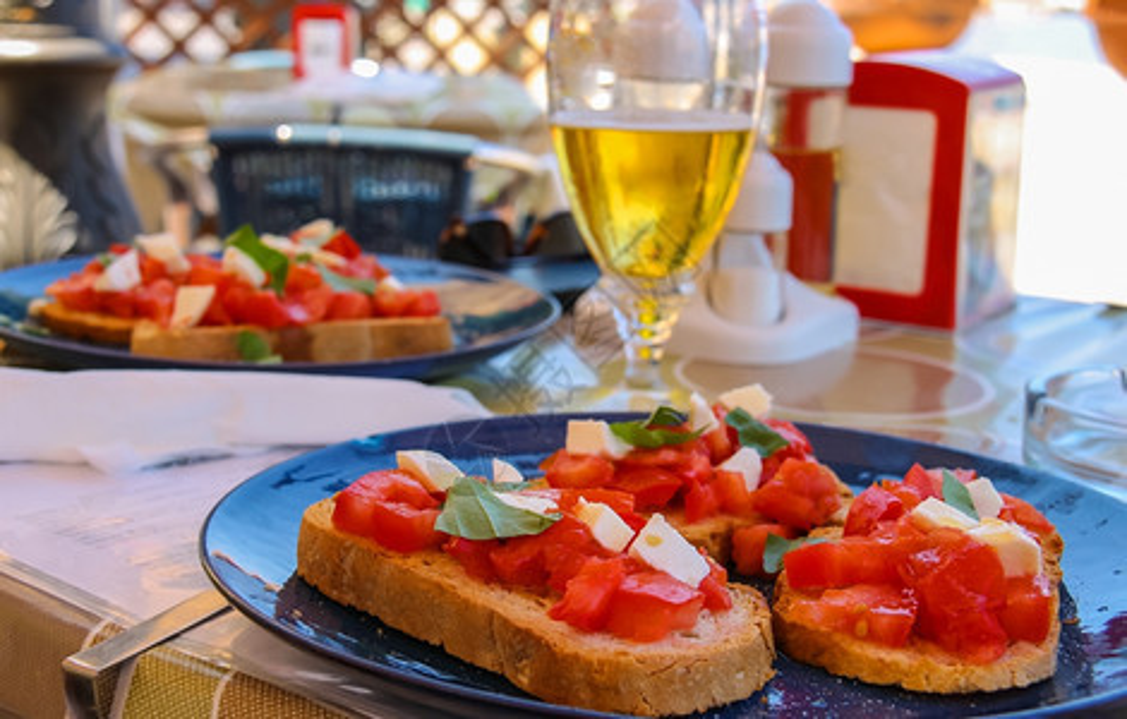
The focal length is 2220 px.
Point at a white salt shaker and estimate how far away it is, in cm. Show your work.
Position in the image: (754, 248)
Edges: (742, 324), (768, 152)
Size in pixels = sqrt((768 - 742)**2 + (324 - 152)**2) = 174 px
Real size ~ 8.0 cm
Depth = focal length * real size / size in pixels = 2220 * 8.0 / 174 = 102.1 cm
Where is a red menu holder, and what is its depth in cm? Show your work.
Position in the image: (929, 188)
Edges: (921, 324), (938, 53)
Size in pixels = sqrt((938 - 921)**2 + (324 - 53)**2) = 272 px
Real size ~ 13.1 cm
Depth = focal length * real size / size in pixels = 2220 * 13.1 / 272 = 106.9 cm
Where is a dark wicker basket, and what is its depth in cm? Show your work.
Position in the image: (344, 180)
Edges: (212, 173), (468, 190)
Size in pixels = sqrt((468 - 212)**2 + (190 - 173)**2) = 257 px
Real size ~ 19.3 cm
Depth = focal length * real size / size in pixels = 2220 * 19.3 / 257 = 166.7 cm
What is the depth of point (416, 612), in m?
0.66
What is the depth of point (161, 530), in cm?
74.7
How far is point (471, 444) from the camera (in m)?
0.78
